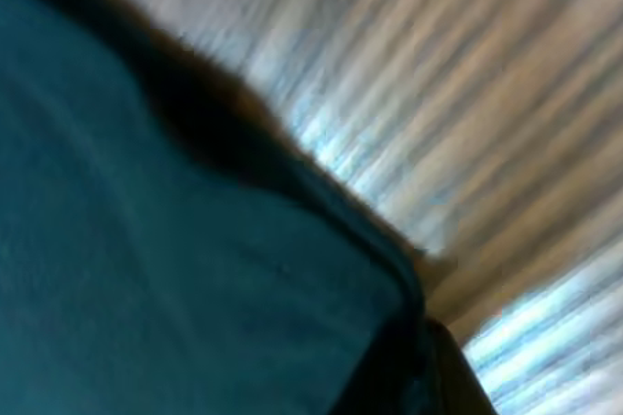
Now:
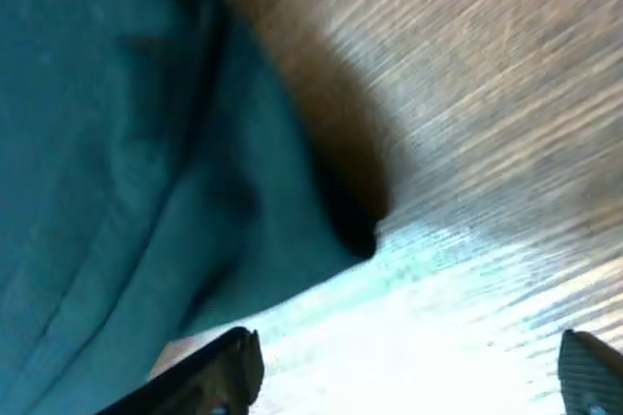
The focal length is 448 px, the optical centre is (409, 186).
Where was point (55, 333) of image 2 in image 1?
out of view
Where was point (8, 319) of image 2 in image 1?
out of view
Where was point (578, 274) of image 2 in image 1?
out of view
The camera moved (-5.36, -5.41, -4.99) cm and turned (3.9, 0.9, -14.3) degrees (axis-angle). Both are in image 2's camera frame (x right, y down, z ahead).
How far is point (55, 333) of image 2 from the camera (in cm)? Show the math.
Match in image 1: out of view, so can't triangulate
Depth by eye ≈ 19.3 cm
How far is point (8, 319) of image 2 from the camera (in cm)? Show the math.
Match in image 1: out of view, so can't triangulate
Depth by eye ≈ 20.1 cm
